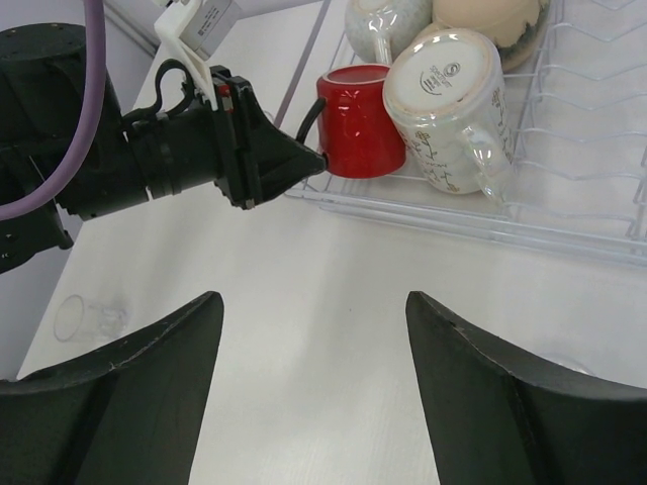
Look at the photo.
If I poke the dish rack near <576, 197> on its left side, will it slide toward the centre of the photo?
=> no
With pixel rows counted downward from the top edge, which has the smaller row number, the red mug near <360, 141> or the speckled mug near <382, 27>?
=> the speckled mug
